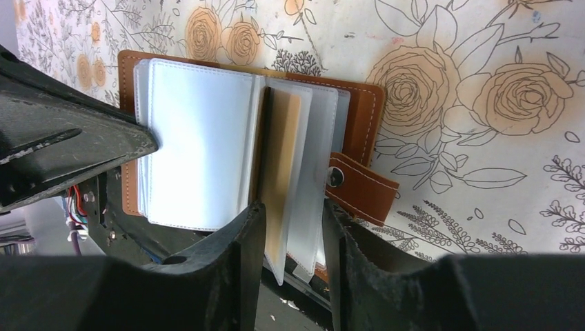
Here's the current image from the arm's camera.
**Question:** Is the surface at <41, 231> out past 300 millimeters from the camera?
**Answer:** yes

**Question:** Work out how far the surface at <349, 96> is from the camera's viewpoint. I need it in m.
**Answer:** 0.142 meters

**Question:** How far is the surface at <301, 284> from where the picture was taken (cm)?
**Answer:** 19.9 centimeters

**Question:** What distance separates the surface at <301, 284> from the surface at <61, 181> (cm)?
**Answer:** 15.3 centimeters

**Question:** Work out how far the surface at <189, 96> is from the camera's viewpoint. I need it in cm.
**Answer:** 15.0 centimeters

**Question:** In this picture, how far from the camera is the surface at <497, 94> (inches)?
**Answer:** 4.4 inches

